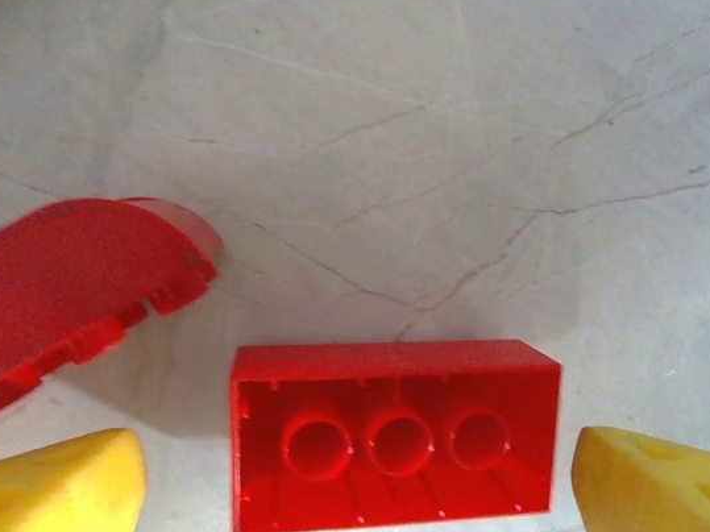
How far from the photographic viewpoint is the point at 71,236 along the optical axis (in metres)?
0.08

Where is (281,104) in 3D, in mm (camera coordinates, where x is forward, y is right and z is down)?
(108, -15, -34)

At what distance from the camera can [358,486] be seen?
0.10m

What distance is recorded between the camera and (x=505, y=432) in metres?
0.10

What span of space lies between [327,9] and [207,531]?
118 mm

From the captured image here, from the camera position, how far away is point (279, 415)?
4.02 inches

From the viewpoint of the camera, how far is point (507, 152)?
0.384 feet

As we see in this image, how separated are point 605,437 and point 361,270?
0.06 meters

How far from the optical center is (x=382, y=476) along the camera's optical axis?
0.347ft

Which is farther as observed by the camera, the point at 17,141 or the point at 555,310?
the point at 555,310

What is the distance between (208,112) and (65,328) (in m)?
0.05

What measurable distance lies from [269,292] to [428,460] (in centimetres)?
4.9

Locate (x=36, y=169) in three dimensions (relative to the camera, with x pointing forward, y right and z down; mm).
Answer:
(102, -64, -19)

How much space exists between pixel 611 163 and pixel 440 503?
3.38 inches

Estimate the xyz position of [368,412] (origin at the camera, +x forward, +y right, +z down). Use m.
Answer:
(0.102, 0.003, 0.029)

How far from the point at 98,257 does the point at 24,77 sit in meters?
0.05

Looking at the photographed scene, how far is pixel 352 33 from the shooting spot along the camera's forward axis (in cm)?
10.8

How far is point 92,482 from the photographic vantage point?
7.7 centimetres

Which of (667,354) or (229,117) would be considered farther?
(667,354)

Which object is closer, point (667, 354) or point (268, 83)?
point (268, 83)

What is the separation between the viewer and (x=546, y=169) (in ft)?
0.39
